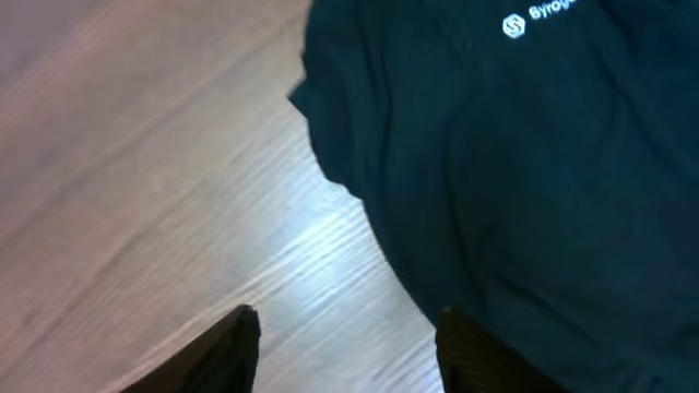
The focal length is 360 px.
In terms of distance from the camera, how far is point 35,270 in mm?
416

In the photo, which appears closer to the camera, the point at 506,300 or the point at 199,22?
the point at 506,300

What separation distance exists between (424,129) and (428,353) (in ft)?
0.772

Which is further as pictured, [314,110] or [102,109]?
[102,109]

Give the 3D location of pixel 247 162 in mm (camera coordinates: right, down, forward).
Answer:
(-111, -37, 396)

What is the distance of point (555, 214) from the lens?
0.349 metres

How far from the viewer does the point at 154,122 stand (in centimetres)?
40.8

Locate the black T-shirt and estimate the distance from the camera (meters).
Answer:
(524,164), 0.355 meters

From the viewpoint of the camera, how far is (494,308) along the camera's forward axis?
354 millimetres

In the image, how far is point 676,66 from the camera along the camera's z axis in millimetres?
340

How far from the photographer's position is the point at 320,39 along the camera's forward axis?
368mm

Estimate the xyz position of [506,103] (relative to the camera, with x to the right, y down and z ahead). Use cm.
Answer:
(16.3, -9.4, 35.9)

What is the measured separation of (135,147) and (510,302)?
1.456 ft

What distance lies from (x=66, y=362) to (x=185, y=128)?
1.007 ft

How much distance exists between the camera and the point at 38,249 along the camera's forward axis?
41.6 cm

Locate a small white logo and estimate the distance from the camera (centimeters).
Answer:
[514,26], 36.3 centimeters

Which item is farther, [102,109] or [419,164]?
[102,109]

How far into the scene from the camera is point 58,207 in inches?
16.35

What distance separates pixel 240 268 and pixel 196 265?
5.2 cm
